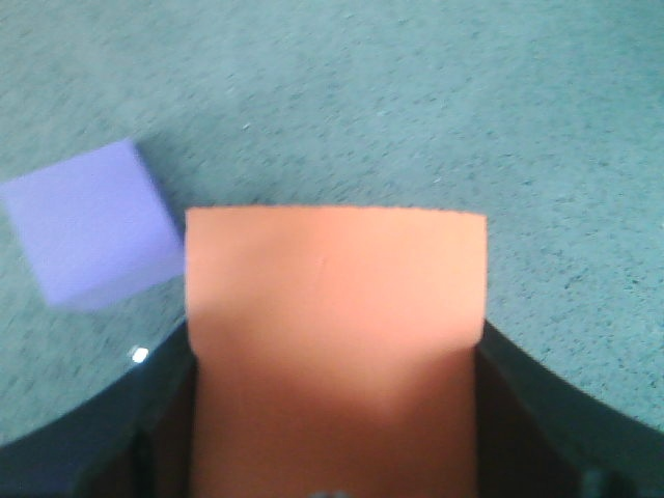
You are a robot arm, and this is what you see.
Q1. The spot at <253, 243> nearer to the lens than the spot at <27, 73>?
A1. Yes.

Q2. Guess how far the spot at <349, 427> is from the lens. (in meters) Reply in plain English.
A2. The camera depth at the spot at <349, 427> is 0.093 metres.

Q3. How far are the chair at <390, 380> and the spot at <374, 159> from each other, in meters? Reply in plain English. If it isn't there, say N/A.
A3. N/A

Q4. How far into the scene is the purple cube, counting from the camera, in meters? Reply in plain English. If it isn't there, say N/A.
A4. In camera coordinates, the purple cube has a depth of 0.230 metres.

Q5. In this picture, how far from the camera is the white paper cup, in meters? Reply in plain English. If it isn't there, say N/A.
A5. N/A

